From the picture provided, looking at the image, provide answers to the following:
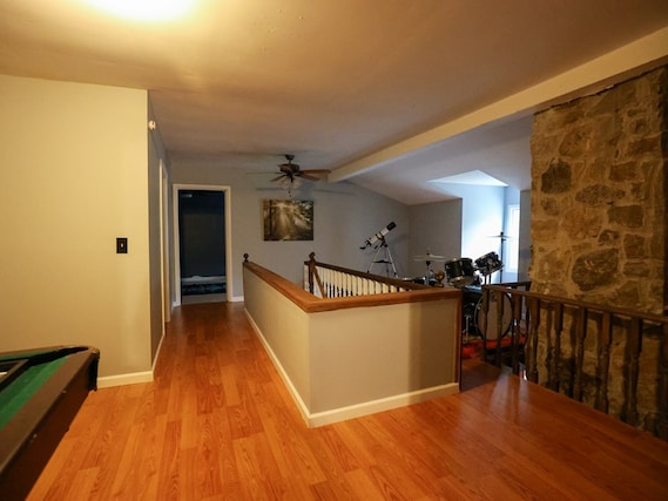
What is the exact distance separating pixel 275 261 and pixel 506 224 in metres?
4.07

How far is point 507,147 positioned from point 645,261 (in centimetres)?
206

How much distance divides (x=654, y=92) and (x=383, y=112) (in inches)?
68.2

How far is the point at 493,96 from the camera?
8.54 ft

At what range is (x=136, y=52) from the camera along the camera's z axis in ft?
6.07

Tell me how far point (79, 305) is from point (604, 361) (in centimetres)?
352

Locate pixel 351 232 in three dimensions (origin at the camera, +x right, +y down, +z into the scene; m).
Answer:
(0.32, -0.33, 6.35)

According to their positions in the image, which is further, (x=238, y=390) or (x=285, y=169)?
(x=285, y=169)

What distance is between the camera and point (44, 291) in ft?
7.24

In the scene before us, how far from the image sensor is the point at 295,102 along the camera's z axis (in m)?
2.68

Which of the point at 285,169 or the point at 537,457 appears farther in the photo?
the point at 285,169

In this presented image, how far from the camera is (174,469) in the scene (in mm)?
1568

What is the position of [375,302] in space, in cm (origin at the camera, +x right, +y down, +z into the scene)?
(24, 31, 202)

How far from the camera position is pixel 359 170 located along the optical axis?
16.1ft

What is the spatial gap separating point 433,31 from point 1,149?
270cm

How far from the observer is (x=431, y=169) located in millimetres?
4908

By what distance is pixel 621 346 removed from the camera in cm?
219

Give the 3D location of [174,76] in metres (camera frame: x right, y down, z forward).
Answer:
(-1.06, -1.15, 2.18)

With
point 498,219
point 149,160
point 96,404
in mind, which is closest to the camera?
point 96,404

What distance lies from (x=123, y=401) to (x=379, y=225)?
5.20 m

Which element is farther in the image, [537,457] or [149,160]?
[149,160]

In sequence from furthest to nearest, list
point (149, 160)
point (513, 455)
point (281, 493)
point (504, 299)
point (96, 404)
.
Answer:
point (504, 299) → point (149, 160) → point (96, 404) → point (513, 455) → point (281, 493)

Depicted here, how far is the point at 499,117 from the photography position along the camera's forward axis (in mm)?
2706
